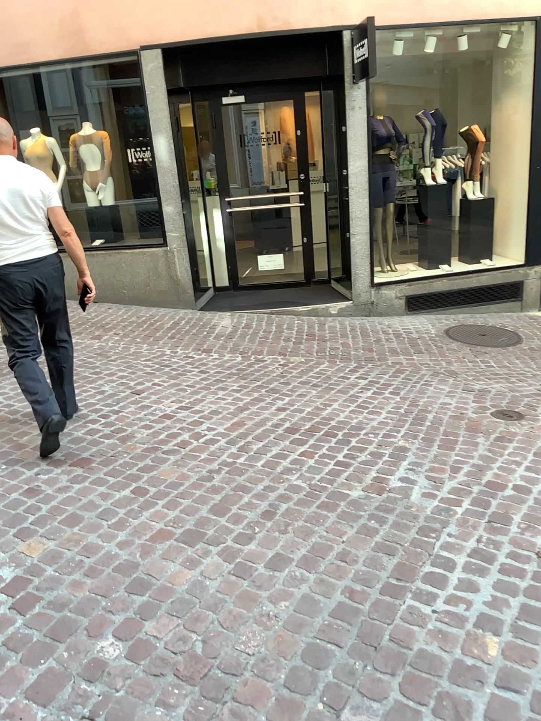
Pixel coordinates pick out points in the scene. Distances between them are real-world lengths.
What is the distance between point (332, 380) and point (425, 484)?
5.30 ft

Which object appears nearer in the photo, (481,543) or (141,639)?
(141,639)

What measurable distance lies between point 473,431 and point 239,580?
6.07 feet

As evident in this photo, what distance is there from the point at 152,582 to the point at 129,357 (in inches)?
111

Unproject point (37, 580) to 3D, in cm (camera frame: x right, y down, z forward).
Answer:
(-87, 82, 222)

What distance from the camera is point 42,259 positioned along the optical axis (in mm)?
3096

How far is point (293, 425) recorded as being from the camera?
3527 millimetres

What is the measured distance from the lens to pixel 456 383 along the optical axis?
14.2 ft

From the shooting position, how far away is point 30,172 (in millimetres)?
3020

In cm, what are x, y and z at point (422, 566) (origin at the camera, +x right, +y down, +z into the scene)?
(56, 77, 223)

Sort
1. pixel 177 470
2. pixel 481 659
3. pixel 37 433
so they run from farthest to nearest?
pixel 37 433, pixel 177 470, pixel 481 659

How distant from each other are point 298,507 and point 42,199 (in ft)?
6.49

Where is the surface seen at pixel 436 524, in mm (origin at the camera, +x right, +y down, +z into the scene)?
(688, 690, 2496)

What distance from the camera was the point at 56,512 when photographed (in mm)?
2602

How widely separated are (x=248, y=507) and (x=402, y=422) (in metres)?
1.33

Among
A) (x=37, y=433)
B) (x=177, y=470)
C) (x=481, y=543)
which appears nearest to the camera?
(x=481, y=543)

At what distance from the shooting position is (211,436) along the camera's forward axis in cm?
335

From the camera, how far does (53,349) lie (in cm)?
332

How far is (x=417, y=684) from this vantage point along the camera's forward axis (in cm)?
174

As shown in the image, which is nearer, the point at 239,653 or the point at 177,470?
the point at 239,653

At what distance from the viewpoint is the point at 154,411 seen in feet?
12.1

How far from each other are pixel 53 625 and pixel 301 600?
842 millimetres
